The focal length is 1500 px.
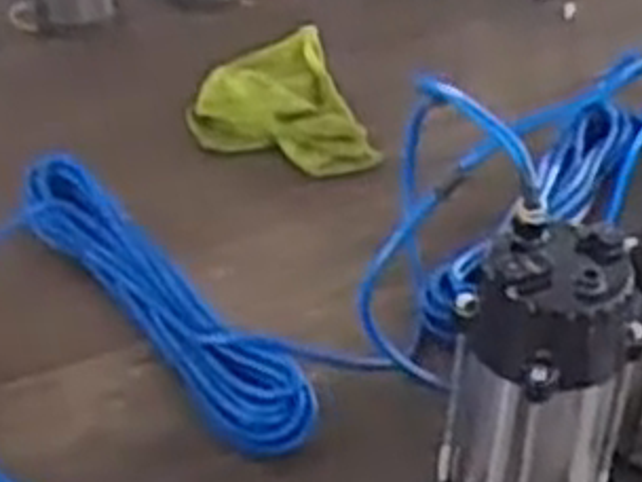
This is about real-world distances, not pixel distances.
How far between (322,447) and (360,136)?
445mm

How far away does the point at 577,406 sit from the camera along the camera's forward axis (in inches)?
34.78

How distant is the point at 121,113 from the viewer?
1.465 m

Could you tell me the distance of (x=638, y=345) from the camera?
0.872 metres

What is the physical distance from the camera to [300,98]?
4.953ft

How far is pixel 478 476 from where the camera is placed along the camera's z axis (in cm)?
94.9

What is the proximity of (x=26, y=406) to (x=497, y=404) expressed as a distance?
0.446 metres

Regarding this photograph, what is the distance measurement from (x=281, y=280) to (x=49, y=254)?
22.2cm

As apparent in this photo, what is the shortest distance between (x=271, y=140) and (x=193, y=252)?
13.1 cm

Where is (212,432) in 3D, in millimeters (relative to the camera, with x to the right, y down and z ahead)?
(-78, 138, 1088)

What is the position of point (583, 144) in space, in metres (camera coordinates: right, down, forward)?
(0.239, -0.088, 1.349)

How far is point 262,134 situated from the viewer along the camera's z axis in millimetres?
1471

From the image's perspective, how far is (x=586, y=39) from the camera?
175.7 cm

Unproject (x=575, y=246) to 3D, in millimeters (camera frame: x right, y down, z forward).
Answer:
(150, 3, 875)

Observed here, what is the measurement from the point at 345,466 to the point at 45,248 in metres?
0.363

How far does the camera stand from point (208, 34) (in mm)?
1712

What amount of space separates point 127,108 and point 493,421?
26.36 inches

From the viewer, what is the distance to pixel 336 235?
4.450 ft
